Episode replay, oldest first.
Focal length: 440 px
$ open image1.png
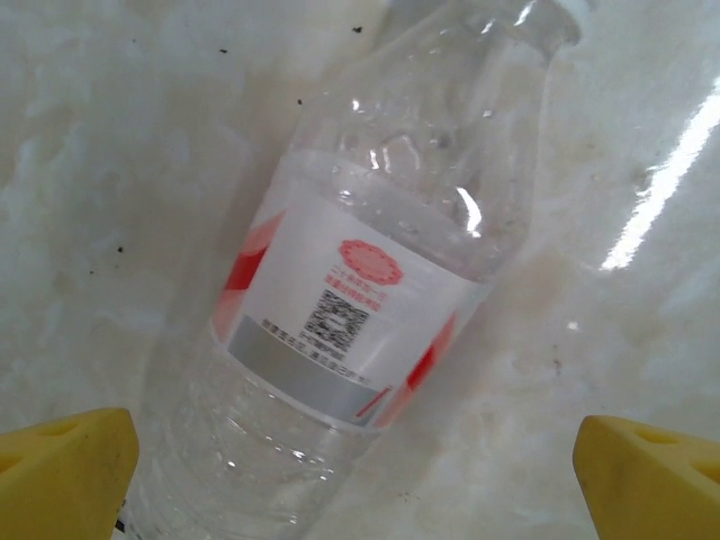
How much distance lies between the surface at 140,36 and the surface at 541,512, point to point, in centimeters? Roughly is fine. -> 23 centimeters
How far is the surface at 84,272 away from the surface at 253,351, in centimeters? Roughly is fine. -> 12 centimeters
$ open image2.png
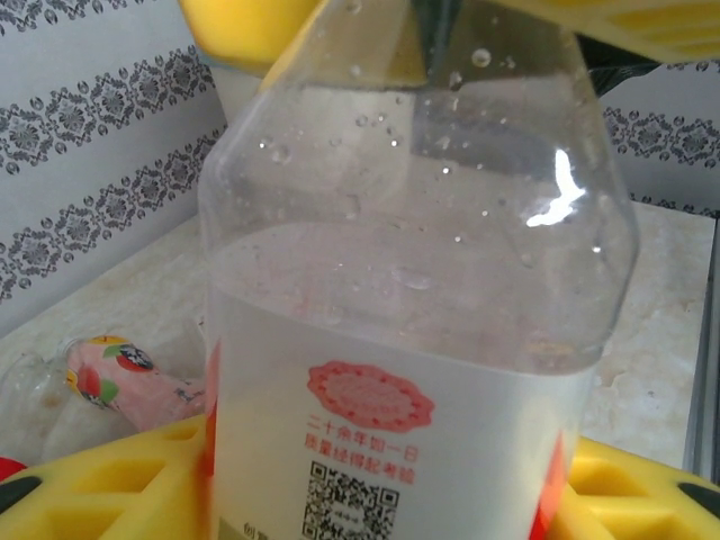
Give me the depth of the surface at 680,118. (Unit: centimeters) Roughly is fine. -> 64 centimeters
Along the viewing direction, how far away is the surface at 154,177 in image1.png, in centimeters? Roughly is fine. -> 17 centimeters
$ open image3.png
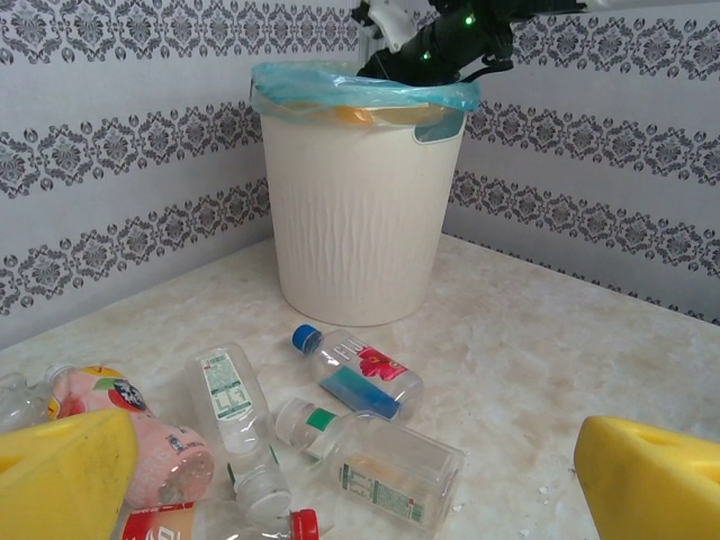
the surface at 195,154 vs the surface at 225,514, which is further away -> the surface at 195,154
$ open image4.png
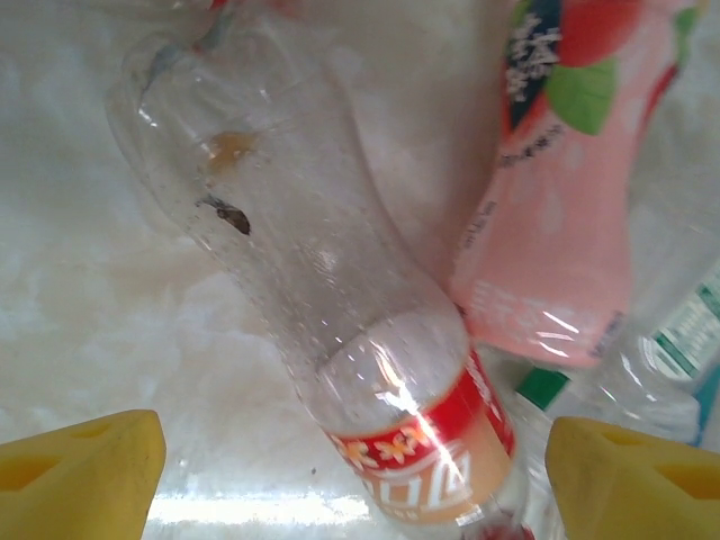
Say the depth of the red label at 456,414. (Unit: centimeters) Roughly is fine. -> 13 centimeters
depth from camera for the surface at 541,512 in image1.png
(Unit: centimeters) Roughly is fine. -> 17 centimeters
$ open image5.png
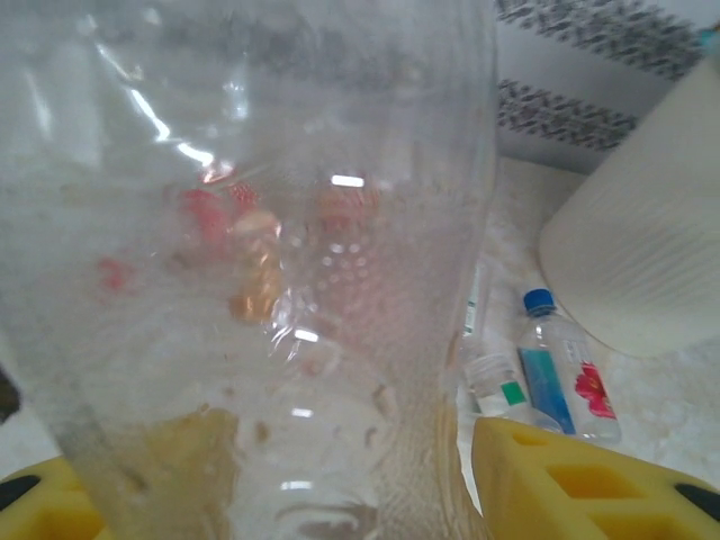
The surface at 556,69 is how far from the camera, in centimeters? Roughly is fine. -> 58 centimeters
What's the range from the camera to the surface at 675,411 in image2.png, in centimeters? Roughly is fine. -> 41 centimeters
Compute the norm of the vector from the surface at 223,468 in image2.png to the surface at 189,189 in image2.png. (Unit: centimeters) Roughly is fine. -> 74 centimeters
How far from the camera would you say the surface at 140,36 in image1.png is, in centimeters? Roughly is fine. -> 15 centimeters
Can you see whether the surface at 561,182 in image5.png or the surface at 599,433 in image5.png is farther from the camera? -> the surface at 561,182 in image5.png
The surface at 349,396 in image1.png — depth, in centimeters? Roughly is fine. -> 11 centimeters
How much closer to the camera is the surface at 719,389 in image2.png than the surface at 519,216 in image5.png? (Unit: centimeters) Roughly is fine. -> 18 centimeters
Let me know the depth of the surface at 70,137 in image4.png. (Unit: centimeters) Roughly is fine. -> 14 centimeters
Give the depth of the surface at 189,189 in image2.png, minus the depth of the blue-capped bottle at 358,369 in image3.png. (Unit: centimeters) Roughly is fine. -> 30 centimeters
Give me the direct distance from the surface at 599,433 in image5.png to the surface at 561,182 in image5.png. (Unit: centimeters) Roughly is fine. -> 43 centimeters
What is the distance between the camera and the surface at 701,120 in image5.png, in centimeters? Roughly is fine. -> 38 centimeters
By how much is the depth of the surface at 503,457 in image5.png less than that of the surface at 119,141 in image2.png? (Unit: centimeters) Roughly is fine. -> 54 centimeters
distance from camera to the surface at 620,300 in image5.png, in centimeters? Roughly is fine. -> 47 centimeters
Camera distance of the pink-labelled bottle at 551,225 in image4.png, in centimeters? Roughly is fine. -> 15 centimeters
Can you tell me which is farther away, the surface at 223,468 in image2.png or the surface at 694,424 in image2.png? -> the surface at 694,424 in image2.png
